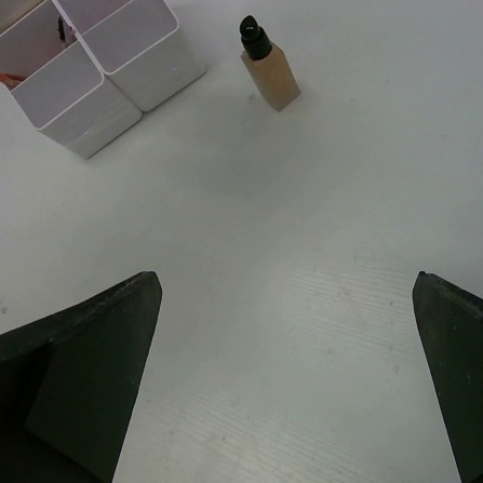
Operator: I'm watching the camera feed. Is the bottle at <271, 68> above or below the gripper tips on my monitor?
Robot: above
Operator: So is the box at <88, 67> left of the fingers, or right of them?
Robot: left
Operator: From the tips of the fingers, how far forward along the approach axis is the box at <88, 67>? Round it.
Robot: 14 inches
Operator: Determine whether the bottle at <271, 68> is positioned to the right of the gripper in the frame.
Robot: nope
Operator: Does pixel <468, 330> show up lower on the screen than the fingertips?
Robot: yep
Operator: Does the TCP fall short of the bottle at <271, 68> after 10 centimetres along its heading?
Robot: yep
